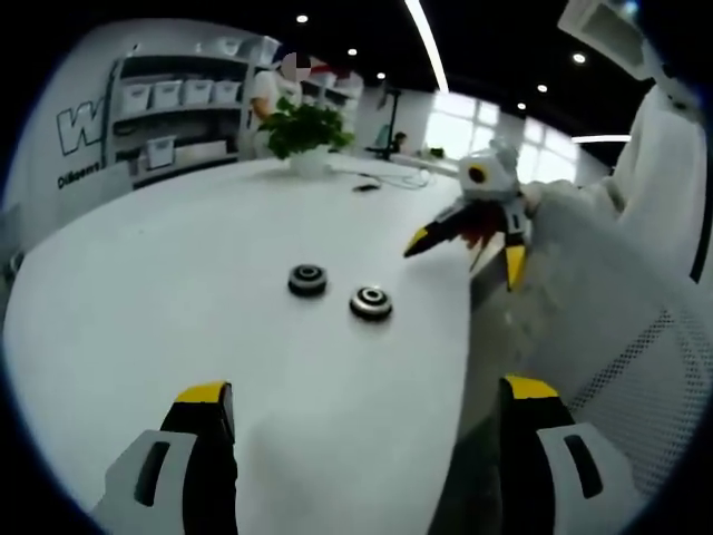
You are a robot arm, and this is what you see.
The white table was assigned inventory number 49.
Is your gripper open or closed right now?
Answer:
Wide open.
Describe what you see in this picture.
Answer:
Your open gripper faces a white table with two small round metallic objects and a leafy plant on it, while another robot gripper with yellow tips reaches in from the right and shelves of bins stand in the background.
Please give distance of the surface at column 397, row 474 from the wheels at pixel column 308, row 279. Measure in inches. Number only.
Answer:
7.8
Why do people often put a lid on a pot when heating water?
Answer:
A lid keeps heat and steam in, so the water boils faster.
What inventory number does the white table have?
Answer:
The white table's inventory number is 49.
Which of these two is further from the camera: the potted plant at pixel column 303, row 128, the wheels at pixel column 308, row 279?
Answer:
potted plant
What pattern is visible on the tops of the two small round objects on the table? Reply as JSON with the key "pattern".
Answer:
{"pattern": "concentric rings"}
